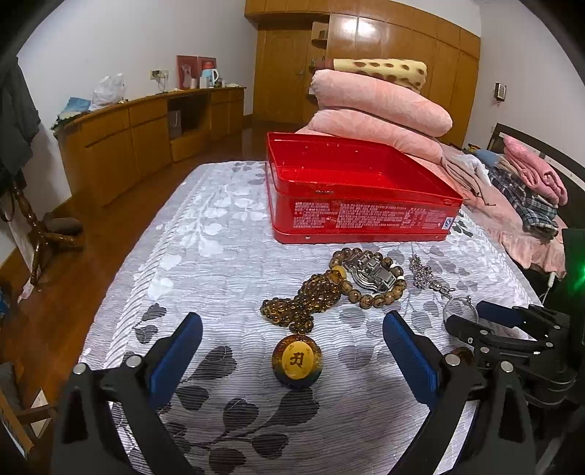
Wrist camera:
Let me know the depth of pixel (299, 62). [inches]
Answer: approximately 106.0 inches
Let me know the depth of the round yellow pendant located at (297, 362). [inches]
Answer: approximately 5.1 inches
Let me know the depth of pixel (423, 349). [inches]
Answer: approximately 2.9 inches
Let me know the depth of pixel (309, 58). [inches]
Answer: approximately 102.3 inches
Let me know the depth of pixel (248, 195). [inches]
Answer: approximately 11.9 inches
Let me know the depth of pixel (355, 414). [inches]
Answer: approximately 4.3 inches
